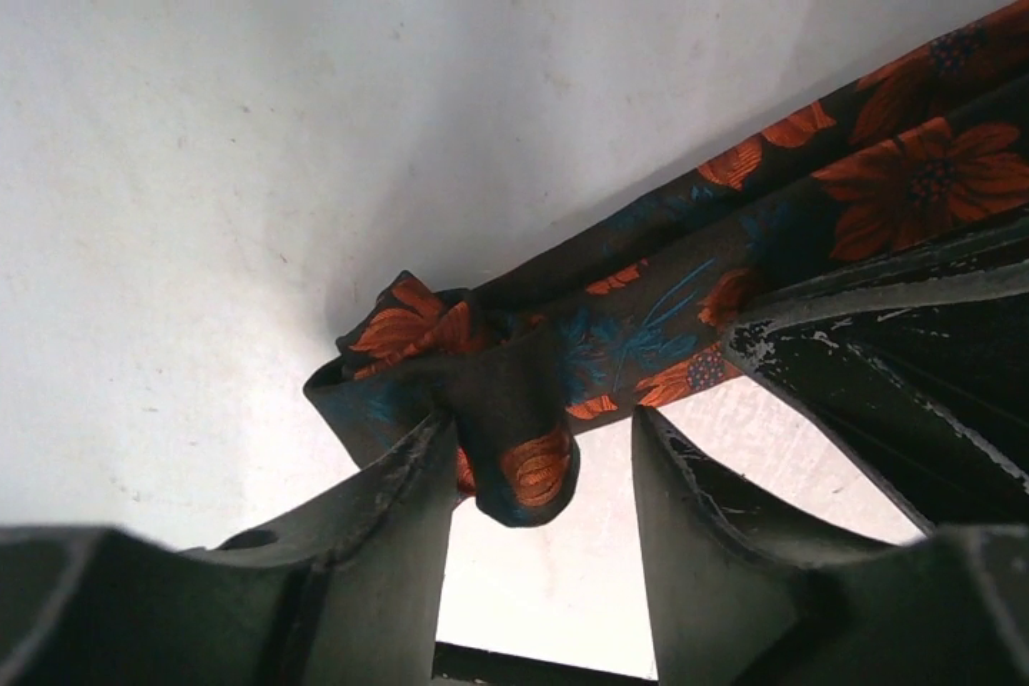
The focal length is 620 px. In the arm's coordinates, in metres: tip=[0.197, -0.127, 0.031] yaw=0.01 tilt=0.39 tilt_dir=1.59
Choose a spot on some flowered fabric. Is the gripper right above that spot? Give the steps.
Flowered fabric: pixel (1002, 117)
Going straight down, the gripper lands at: (544, 417)
Offset right in the image ≈ 0.095 m
Offset up in the image ≈ 0.068 m
Image right, in the arm's axes = (cos(yaw), sin(yaw)) = (cos(0.01), sin(0.01)) = (1.000, 0.010)
Image up, in the arm's axes = (-sin(yaw), cos(yaw)) = (-0.010, 1.000)
Move = offset right × image right + offset up × image up = 0.095 × (1.000, 0.010) + 0.068 × (-0.010, 1.000) = (0.094, 0.069) m
Goal = tip + move = (0.197, -0.127) + (0.094, 0.069) = (0.291, -0.058) m
Length of the move = √(0.094² + 0.069²) = 0.117 m
Lined up (within 0.02 m)? 0.117 ≥ 0.02, so no
